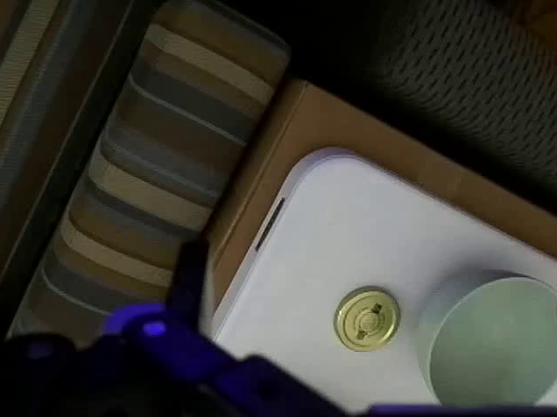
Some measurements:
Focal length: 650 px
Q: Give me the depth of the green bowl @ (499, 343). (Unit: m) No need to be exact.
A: Depth: 0.66 meters.
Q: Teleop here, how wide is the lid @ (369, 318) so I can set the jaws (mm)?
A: 68 millimeters or so.
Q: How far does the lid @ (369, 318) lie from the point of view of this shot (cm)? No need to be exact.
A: 64 centimeters or so.
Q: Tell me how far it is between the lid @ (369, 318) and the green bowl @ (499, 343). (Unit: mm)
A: ~144 millimeters
